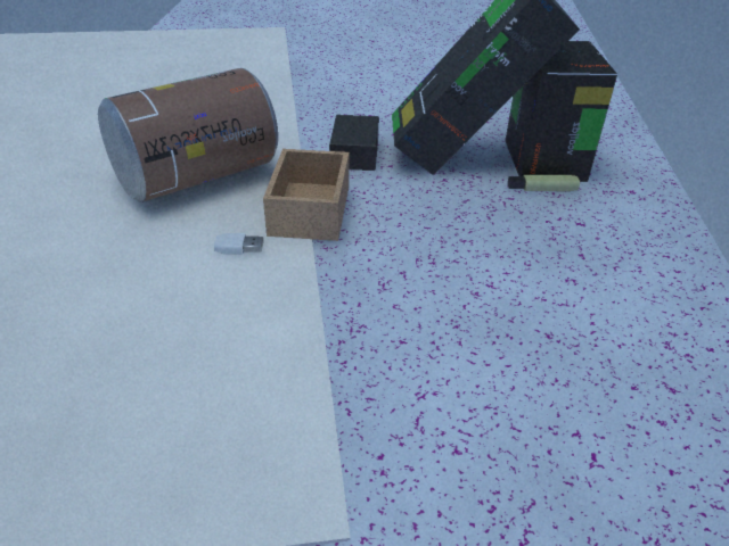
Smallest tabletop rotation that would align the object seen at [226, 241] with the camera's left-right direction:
0 deg
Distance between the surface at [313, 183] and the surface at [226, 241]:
0.096 m
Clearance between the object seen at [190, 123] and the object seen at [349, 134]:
0.041 m
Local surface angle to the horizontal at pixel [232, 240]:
2 deg
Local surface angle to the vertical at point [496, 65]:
0 deg
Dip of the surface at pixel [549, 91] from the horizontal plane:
90 deg
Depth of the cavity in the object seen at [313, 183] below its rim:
0.026 m
